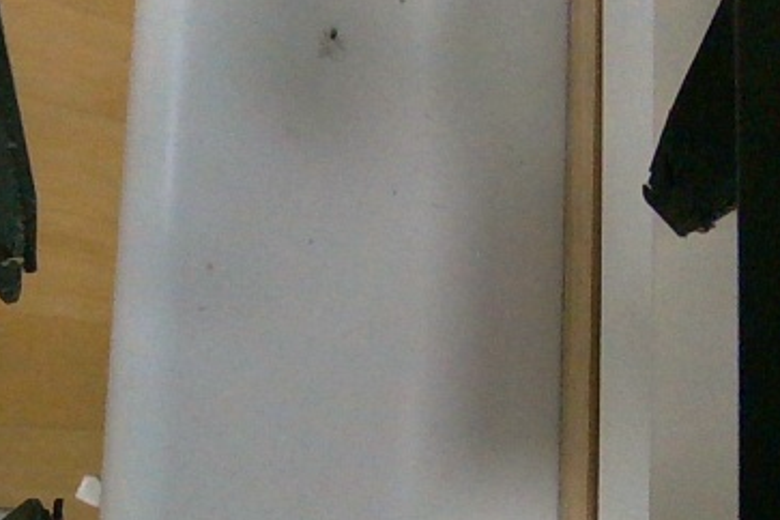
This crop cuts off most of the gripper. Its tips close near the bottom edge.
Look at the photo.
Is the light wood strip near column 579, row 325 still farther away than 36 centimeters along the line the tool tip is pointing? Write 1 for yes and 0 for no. 0
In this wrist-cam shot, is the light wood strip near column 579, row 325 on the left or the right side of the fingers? right
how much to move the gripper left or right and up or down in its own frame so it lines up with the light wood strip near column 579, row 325 right: 9.0 centimeters, down: 8.5 centimeters
